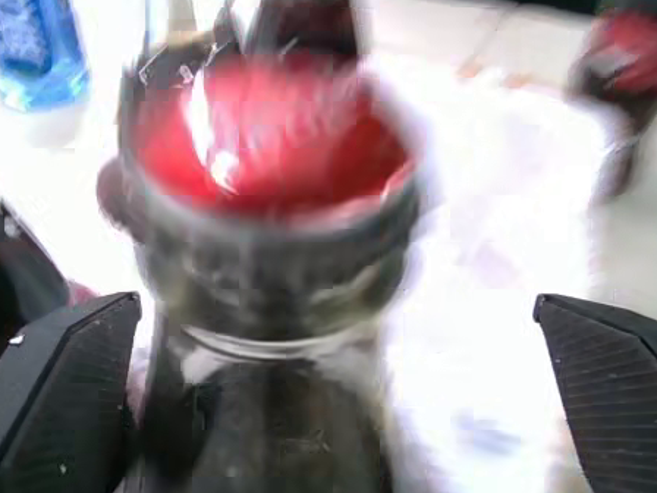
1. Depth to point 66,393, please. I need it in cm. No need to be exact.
7 centimeters
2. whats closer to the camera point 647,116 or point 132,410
point 132,410
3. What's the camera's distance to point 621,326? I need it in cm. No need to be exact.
8 centimeters
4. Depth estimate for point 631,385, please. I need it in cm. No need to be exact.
8 centimeters
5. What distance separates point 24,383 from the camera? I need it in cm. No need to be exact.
6 centimeters
